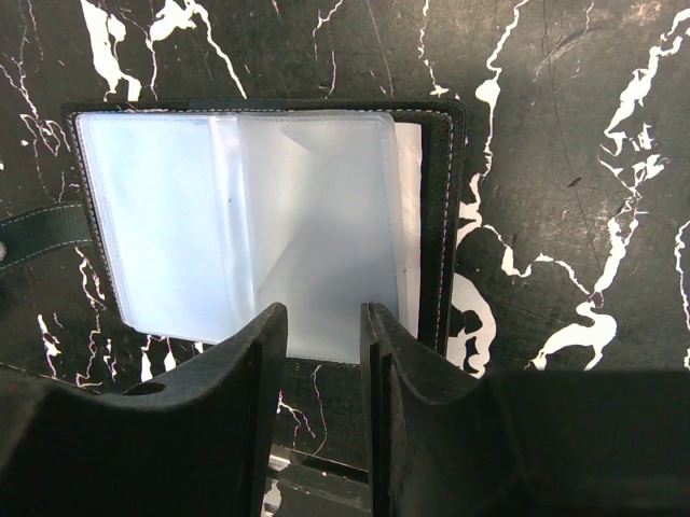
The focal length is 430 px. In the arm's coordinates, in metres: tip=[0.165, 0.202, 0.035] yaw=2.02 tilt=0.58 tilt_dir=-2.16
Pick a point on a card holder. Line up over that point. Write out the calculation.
Card holder: at (259, 225)
Where the gripper would land: (333, 295)
Offset right in the picture ≈ -0.029 m
Offset up in the picture ≈ 0.025 m
Picture right, in the arm's axes = (cos(yaw), sin(yaw)) = (cos(2.02), sin(2.02)) = (-0.434, 0.901)
Picture up, in the arm's axes = (-sin(yaw), cos(yaw)) = (-0.901, -0.434)
Move = offset right × picture right + offset up × picture up = -0.029 × (-0.434, 0.901) + 0.025 × (-0.901, -0.434) = (-0.010, -0.037) m
New position = tip + move = (0.165, 0.202) + (-0.010, -0.037) = (0.155, 0.165) m
Length of the move = √((-0.010)² + (-0.037)²) = 0.038 m
Lined up before the move (within 0.02 m)? 0.038 ≥ 0.02, so no
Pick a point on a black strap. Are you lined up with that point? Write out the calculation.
Black strap: at (43, 229)
Where the gripper would land: (333, 295)
Offset right in the picture ≈ -0.129 m
Offset up in the picture ≈ 0.016 m
Picture right, in the arm's axes = (cos(yaw), sin(yaw)) = (cos(2.02), sin(2.02)) = (-0.434, 0.901)
Picture up, in the arm's axes = (-sin(yaw), cos(yaw)) = (-0.901, -0.434)
Move = offset right × picture right + offset up × picture up = -0.129 × (-0.434, 0.901) + 0.016 × (-0.901, -0.434) = (0.042, -0.123) m
New position = tip + move = (0.165, 0.202) + (0.042, -0.123) = (0.207, 0.079) m
Length of the move = √(0.042² + (-0.123)²) = 0.130 m
Lined up (within 0.02 m)? 0.130 ≥ 0.02, so no
